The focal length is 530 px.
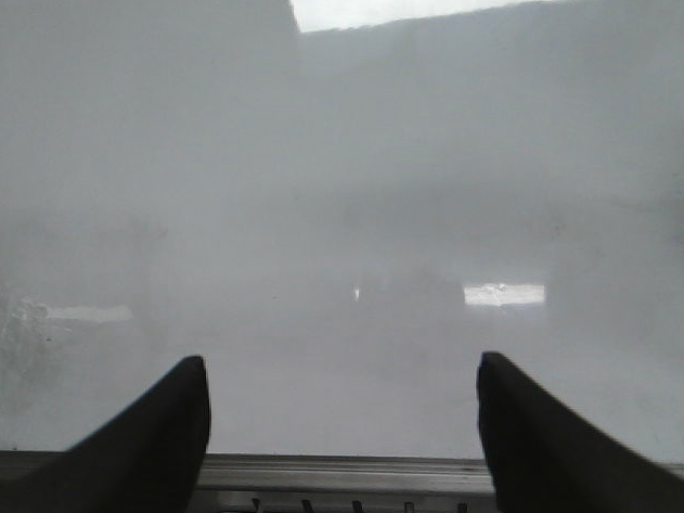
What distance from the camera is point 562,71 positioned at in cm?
28.8

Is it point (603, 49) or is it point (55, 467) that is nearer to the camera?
point (55, 467)

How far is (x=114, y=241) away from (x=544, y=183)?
0.257m

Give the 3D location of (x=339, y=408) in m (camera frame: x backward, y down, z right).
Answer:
(-0.312, 0.088, -0.001)

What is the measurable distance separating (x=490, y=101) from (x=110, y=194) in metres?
0.234

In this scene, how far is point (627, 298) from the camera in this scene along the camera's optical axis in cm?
28.7

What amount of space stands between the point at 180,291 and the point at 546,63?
24.8 cm

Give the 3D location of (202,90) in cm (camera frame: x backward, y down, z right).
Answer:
(-31.9, -10.0, -8.4)

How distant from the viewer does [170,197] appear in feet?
1.065

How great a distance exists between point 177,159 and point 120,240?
0.061 metres

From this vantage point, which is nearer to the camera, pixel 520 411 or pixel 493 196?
pixel 520 411

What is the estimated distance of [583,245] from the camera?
0.949ft

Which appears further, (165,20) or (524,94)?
(165,20)

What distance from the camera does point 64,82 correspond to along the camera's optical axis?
332 mm

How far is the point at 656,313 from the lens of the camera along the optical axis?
0.935 feet

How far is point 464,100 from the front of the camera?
29.7 cm

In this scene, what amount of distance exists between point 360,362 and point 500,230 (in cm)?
11.0

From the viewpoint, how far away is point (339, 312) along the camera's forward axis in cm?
31.0

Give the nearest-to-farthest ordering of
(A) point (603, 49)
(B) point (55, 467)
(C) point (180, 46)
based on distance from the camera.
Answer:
(B) point (55, 467) → (A) point (603, 49) → (C) point (180, 46)

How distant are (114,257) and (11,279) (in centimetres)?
7.3

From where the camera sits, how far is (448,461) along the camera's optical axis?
303 mm

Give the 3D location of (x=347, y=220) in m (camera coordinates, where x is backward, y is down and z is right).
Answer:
(-0.308, -0.021, 0.003)

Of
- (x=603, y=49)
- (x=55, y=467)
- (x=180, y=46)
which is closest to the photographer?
(x=55, y=467)
